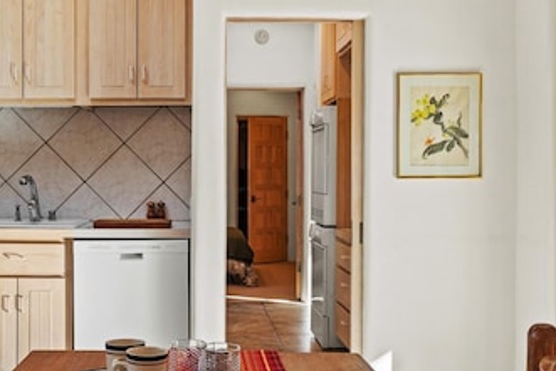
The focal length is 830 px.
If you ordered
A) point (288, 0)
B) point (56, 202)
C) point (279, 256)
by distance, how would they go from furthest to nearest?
point (279, 256) > point (56, 202) > point (288, 0)

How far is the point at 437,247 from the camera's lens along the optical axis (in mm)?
4191

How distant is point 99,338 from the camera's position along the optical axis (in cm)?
423

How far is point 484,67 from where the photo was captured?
13.8 ft

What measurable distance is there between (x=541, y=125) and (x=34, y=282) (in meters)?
2.61

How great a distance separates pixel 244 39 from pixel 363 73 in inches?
134

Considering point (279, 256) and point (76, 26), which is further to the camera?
point (279, 256)

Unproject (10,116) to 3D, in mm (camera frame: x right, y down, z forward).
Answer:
(-1583, -409, 4800)

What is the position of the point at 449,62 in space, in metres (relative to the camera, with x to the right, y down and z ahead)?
(0.84, -0.61, 4.19)

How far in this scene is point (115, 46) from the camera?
4420 mm

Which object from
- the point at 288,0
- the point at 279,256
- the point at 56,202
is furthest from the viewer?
the point at 279,256

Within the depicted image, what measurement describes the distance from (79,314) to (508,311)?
85.0 inches

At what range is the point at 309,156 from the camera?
6764 mm

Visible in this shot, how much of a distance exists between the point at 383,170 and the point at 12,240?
6.31 feet

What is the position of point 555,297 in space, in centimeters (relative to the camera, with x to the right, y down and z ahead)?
(124, 51, 386)

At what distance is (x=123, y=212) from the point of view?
4881 mm

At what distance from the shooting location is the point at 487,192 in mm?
4195

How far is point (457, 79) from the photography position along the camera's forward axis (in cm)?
417

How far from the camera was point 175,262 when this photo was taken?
429 cm

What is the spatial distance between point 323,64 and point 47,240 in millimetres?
2910

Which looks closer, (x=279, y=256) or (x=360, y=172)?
(x=360, y=172)

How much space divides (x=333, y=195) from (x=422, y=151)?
146 cm

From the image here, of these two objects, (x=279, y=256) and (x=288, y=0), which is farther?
(x=279, y=256)
